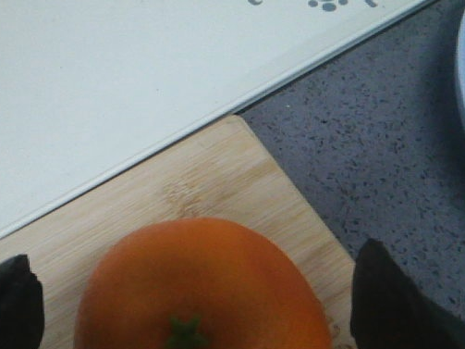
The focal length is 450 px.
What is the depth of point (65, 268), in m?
0.181
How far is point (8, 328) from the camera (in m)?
0.085
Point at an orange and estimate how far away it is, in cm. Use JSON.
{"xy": [203, 330], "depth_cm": 11.5}
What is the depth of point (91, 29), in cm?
24.9
